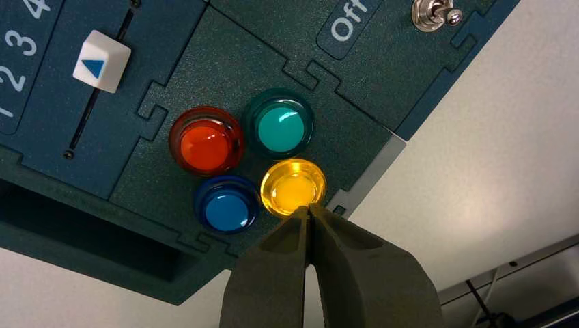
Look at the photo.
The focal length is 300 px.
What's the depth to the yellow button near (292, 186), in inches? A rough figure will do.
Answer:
Roughly 6 in from the viewpoint.
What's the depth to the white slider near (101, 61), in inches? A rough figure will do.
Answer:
Roughly 4 in from the viewpoint.
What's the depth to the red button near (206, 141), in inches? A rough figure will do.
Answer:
Roughly 5 in from the viewpoint.
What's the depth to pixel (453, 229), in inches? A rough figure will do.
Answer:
Roughly 11 in from the viewpoint.
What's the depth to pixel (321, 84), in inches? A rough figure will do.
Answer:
Roughly 5 in from the viewpoint.
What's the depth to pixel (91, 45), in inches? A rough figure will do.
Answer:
Roughly 4 in from the viewpoint.
